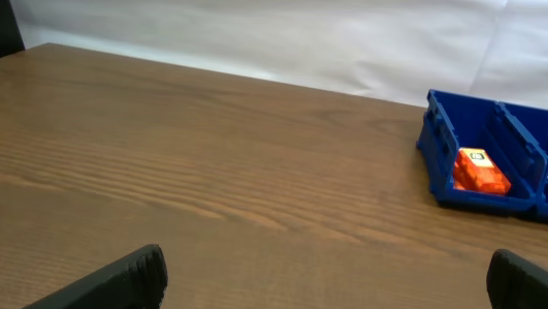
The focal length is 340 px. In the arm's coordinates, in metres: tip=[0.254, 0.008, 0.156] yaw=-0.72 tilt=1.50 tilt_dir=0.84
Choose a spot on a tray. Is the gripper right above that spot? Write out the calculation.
Tray: at (501, 127)
Where the gripper would land: below the picture
Error right in the picture ≈ 0.230 m
Error up in the picture ≈ 0.334 m
Picture right, in the arm's axes = (cos(yaw), sin(yaw)) = (cos(-0.72), sin(-0.72)) = (0.752, -0.659)
Picture up, in the arm's axes = (-sin(yaw), cos(yaw)) = (0.659, 0.752)
Move = error right × picture right + error up × picture up = 0.230 × (0.752, -0.659) + 0.334 × (0.659, 0.752) = (0.393, 0.100) m
New position = tip + move = (0.254, 0.008) + (0.393, 0.100) = (0.647, 0.108) m
Distance to move = √(0.393² + 0.100²) = 0.406 m
Lined up (within 0.02 m)? 0.406 ≥ 0.02, so no
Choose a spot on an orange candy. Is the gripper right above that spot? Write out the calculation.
Orange candy: at (480, 170)
Where the gripper would land: below the picture
Error right in the picture ≈ 0.182 m
Error up in the picture ≈ 0.254 m
Picture right, in the arm's axes = (cos(yaw), sin(yaw)) = (cos(-0.72), sin(-0.72)) = (0.752, -0.659)
Picture up, in the arm's axes = (-sin(yaw), cos(yaw)) = (0.659, 0.752)
Move = error right × picture right + error up × picture up = 0.182 × (0.752, -0.659) + 0.254 × (0.659, 0.752) = (0.304, 0.071) m
New position = tip + move = (0.254, 0.008) + (0.304, 0.071) = (0.558, 0.079) m
Distance to move = √(0.304² + 0.071²) = 0.312 m
Lined up (within 0.02 m)? 0.312 ≥ 0.02, so no
